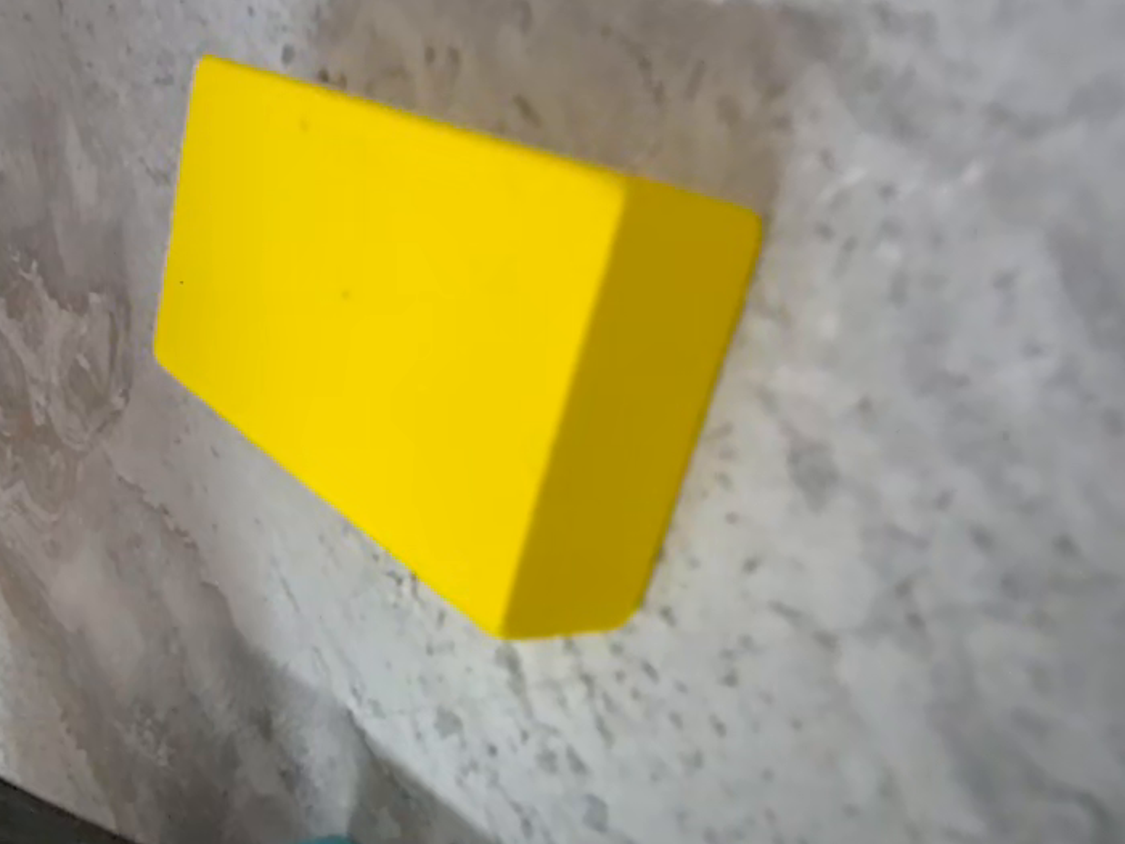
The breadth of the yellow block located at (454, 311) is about 2.9 cm.
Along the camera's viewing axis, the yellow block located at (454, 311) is 7.8 cm out.
